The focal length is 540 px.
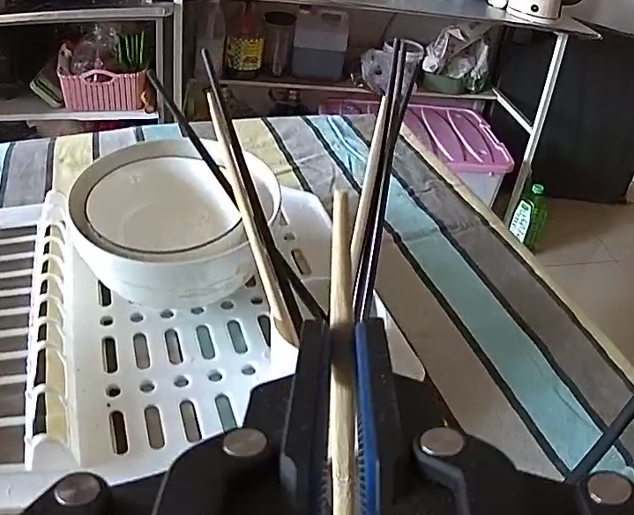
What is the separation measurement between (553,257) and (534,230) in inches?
5.47

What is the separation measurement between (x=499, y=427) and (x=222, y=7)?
55.27 inches

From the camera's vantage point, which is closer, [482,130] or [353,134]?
[353,134]

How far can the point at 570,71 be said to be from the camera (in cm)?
163.4

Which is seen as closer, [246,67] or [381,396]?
[381,396]

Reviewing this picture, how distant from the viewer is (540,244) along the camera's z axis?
1717 mm

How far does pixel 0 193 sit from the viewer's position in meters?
0.476

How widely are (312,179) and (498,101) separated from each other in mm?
1371

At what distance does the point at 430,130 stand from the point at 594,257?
742 mm

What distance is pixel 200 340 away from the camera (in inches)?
14.72

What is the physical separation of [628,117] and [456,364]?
72.08 inches

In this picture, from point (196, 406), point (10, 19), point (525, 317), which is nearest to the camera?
point (196, 406)

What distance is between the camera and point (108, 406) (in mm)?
317

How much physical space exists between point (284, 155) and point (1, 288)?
1.083ft

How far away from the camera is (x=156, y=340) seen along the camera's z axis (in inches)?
14.43

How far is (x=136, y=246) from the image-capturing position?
1.198 ft

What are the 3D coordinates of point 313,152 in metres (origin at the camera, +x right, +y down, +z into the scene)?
(-0.004, -0.118, 0.601)

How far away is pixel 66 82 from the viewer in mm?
1158

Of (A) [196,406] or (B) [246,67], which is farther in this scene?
(B) [246,67]

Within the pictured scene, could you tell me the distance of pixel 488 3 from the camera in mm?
1323

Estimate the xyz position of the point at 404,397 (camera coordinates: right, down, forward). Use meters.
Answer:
(0.016, 0.026, 0.095)

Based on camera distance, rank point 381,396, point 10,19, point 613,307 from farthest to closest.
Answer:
1. point 613,307
2. point 10,19
3. point 381,396

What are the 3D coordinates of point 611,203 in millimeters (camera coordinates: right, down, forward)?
(1199, -196, 1977)
